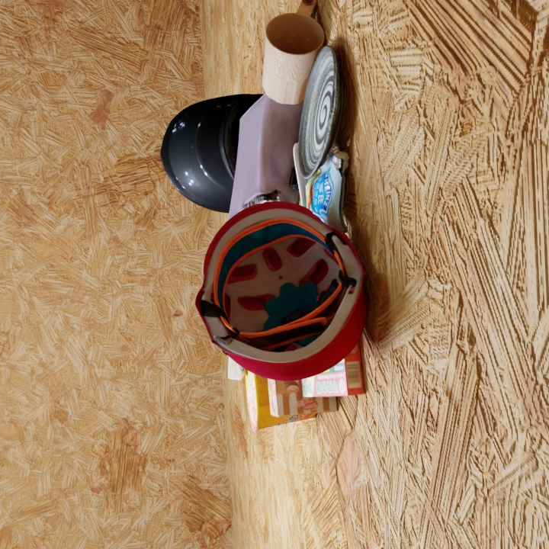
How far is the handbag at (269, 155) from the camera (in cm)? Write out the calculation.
Edges: (258, 99), (244, 207)
True span ≈ 17.7 cm
Apparent span = √((258 − 244)² + (207 − 99)²) = 109 px
Focal length ≈ 700 px
Distance from the camera = focal length × true span / apparent span = 700 × 17.7 / 109 = 113.7 cm
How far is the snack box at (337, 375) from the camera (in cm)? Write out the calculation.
Edges: (301, 380), (363, 380)
True span ≈ 8.8 cm
Apparent span = 363 − 301 = 62 px
Distance from the camera = focal length × true span / apparent span = 700 × 8.8 / 62 = 99.4 cm
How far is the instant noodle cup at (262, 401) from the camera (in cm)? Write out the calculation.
Edges: (247, 410), (316, 410)
True span ≈ 12.0 cm
Apparent span = 316 − 247 = 69 px
Distance from the camera = focal length × true span / apparent span = 700 × 12.0 / 69 = 121.7 cm
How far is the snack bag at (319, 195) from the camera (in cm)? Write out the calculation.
Edges: (335, 147), (334, 227)
True span ≈ 11.3 cm
Apparent span = √((335 − 334)² + (227 − 147)²) = 80 px
Distance from the camera = focal length × true span / apparent span = 700 × 11.3 / 80 = 98.9 cm
